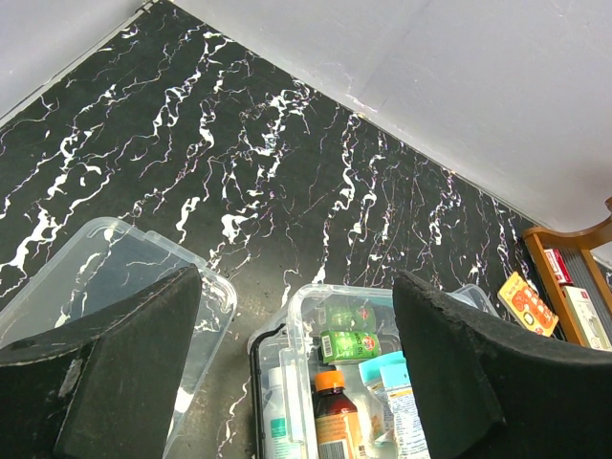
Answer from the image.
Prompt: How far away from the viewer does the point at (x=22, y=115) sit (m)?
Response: 0.400 m from the camera.

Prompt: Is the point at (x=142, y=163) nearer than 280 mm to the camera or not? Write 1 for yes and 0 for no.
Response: 0

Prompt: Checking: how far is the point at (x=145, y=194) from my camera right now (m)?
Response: It's 0.418 m away.

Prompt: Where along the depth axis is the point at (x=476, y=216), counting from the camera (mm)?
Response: Looks like 691 mm.

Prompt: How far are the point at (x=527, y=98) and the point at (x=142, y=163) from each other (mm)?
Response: Roughly 620 mm.

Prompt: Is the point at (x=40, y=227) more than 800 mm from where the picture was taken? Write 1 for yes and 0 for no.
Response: 0

